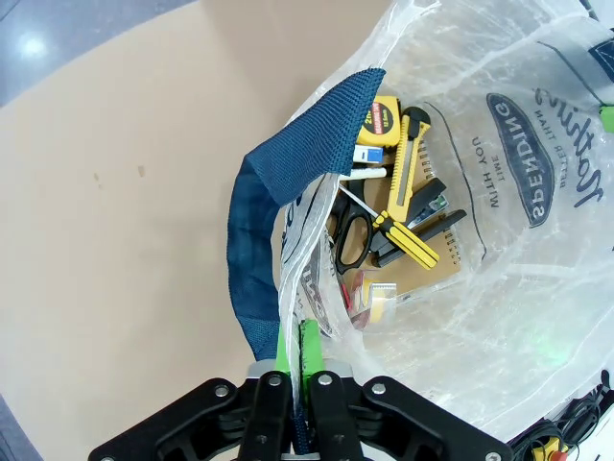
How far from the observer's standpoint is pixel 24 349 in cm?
33.8

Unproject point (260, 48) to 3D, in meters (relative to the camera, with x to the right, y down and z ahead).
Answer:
(-0.056, -0.225, 0.376)

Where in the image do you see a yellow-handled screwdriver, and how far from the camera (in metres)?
(411, 238), 0.346 metres

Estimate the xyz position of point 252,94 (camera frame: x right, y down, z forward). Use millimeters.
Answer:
(-62, -162, 376)

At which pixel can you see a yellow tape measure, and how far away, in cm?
(386, 119), 33.9 cm

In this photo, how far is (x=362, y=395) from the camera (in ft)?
0.300

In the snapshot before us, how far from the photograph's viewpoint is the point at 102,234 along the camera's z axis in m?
0.355

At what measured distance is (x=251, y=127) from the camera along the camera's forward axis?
37.7cm

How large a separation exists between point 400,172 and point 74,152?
1.248 feet

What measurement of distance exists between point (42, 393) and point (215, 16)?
1.810ft

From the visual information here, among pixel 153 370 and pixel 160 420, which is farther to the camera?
pixel 153 370

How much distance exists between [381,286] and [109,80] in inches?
16.12

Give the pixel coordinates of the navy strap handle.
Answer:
(257, 240)

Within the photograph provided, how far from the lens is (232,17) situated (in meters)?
0.369

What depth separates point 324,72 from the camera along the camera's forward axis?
1.271 feet

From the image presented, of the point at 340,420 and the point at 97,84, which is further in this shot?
the point at 97,84

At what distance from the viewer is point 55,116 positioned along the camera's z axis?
13.34 inches

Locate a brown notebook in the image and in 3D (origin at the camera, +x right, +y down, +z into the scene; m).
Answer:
(443, 273), at (0.159, 0.044, 0.382)

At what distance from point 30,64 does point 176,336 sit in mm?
425

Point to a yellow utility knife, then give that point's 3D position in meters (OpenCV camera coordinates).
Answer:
(407,158), at (0.106, -0.080, 0.350)

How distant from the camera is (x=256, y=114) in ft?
1.239
